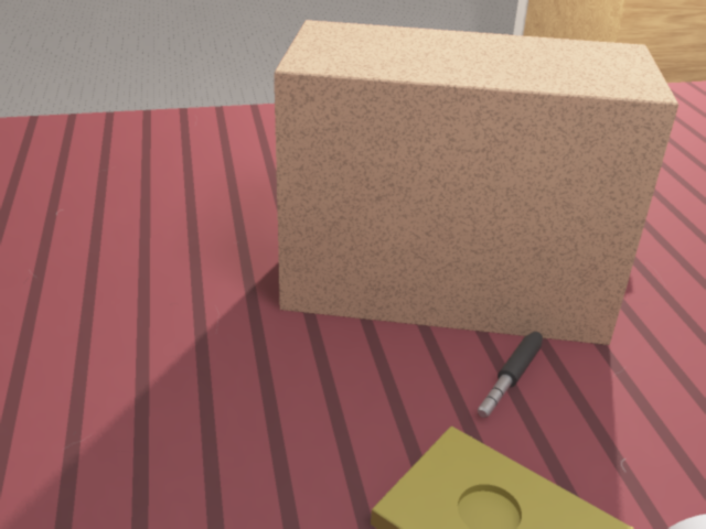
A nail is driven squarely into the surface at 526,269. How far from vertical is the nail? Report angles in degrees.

90°

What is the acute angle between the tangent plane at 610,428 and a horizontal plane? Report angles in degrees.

0°

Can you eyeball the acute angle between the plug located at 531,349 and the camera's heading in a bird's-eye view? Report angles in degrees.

31°

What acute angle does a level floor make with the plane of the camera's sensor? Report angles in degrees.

56°

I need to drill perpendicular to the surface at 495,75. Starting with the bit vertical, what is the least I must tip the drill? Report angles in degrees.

0°

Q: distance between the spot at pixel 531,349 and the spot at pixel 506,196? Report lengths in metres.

0.08m

